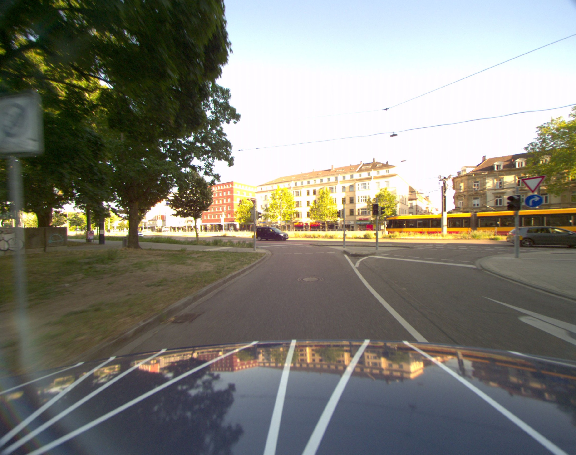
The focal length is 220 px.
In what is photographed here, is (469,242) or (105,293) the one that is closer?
(105,293)

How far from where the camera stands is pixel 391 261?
10.5 m

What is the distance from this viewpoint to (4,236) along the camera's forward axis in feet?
7.70

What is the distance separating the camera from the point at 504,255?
11808 mm

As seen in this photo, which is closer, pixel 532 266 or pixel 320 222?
pixel 532 266

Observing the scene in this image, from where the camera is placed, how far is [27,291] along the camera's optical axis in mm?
5654

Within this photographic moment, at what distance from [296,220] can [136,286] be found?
6427 centimetres

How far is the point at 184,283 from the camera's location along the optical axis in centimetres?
657

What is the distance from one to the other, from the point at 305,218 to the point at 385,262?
193 feet

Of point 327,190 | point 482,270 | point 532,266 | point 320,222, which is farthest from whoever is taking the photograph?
point 320,222

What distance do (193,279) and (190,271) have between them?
4.09 ft

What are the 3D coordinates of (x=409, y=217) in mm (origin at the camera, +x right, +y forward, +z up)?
(20236, 35343, 1567)

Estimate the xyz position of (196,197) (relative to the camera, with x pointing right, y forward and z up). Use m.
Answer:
(-8.71, 21.08, 2.90)

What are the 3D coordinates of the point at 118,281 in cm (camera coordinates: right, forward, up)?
(-513, 670, -165)

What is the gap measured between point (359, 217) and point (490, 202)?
89.8ft

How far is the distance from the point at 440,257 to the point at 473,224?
1038 inches

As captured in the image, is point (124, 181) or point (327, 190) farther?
point (327, 190)

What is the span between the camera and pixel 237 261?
416 inches

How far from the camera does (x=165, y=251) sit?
14.6 metres

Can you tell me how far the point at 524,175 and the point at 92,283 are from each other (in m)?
65.3

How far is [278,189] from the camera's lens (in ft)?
211

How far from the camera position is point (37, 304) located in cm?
481

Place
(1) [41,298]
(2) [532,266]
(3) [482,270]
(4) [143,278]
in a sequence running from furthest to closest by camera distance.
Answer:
(2) [532,266], (3) [482,270], (4) [143,278], (1) [41,298]
